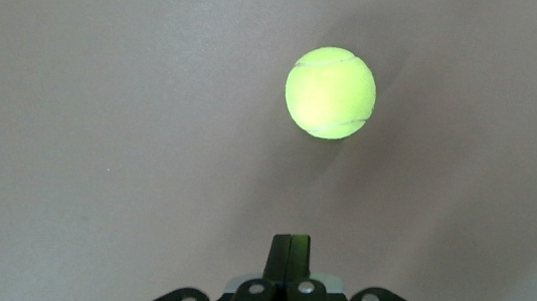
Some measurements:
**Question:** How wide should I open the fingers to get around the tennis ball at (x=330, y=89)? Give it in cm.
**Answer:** 6.4 cm

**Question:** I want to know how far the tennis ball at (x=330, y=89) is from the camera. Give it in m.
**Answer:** 0.264 m

